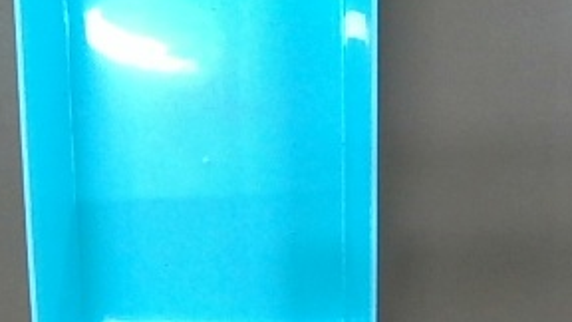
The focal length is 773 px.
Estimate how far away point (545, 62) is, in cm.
62.4
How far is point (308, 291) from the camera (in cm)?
64.3
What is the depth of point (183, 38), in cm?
61.2
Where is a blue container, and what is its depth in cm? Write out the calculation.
Position in the image: (38, 187)
Endpoints: (23, 174), (377, 169)
Size in pixels = √((377 - 23)² + (174 - 169)²) = 354 px
Physical size ≈ 24.5 cm
Distance from the camera = focal length · physical size / size in pixels = 773 · 24.5 / 354 = 53.5 cm
